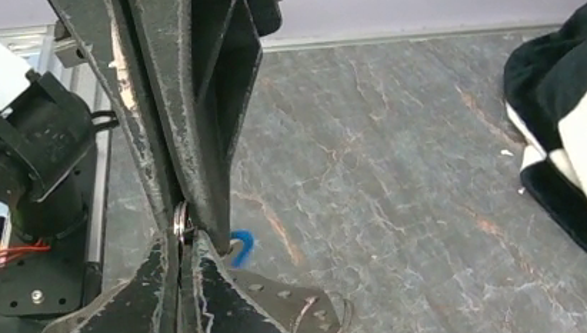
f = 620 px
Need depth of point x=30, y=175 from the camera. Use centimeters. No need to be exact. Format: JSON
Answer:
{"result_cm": 42}
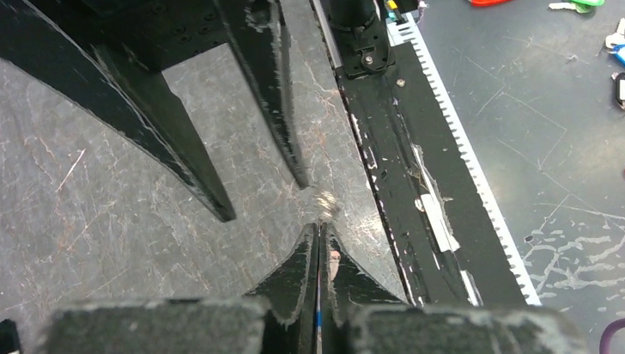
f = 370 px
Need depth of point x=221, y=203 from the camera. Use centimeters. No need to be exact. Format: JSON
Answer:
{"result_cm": 16}
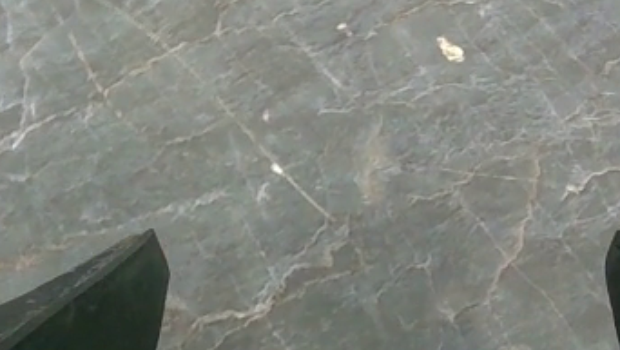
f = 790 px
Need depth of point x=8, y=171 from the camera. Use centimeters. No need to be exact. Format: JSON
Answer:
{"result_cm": 20}
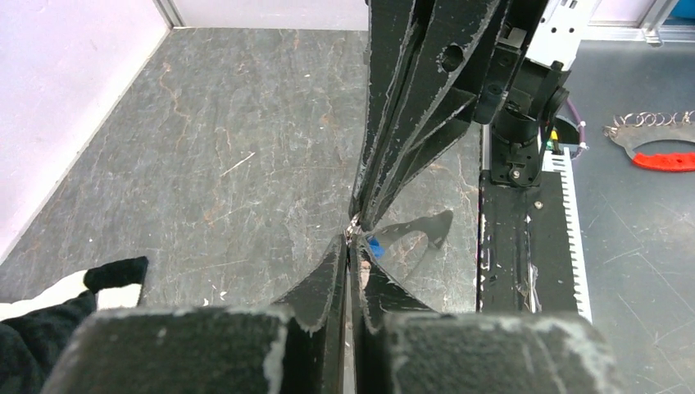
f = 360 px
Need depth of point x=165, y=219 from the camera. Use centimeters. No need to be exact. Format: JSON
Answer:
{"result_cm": 55}
